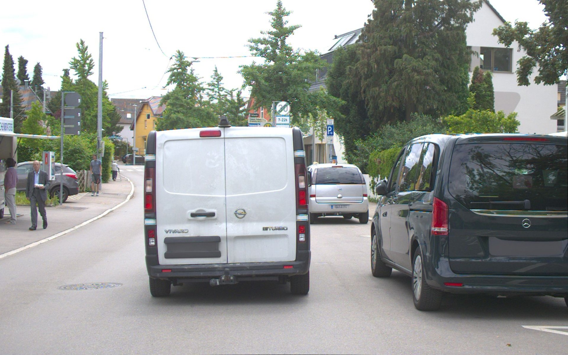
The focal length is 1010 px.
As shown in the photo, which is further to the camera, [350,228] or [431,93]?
[431,93]

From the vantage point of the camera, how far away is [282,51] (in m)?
42.9

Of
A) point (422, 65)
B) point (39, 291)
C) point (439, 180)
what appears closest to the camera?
point (439, 180)

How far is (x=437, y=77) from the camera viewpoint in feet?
142

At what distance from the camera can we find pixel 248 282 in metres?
10.7

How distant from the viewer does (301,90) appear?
4157cm

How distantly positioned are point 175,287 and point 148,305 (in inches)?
13.7

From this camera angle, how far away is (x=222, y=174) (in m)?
10.7

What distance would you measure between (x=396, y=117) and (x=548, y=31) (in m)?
28.7

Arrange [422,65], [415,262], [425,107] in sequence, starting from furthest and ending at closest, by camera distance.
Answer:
[425,107], [422,65], [415,262]

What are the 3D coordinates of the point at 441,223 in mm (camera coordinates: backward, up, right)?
(-9905, -477, 1557)

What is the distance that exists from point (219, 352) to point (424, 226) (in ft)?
8.70

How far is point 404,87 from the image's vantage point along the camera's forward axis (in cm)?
4422

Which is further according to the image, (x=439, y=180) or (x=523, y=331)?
(x=439, y=180)

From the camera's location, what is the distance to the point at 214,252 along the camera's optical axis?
10771 mm

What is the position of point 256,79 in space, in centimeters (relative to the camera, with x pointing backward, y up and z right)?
(-4202, 388, -106)

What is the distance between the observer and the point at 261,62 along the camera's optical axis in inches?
1717

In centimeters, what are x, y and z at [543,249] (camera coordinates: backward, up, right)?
(-986, -73, 254)

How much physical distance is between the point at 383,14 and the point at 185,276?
35.7 m

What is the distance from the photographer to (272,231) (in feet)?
35.1

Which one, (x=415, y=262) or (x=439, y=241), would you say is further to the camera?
(x=415, y=262)

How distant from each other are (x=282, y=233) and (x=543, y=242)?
8.75 ft

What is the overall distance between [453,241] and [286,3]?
1345 inches
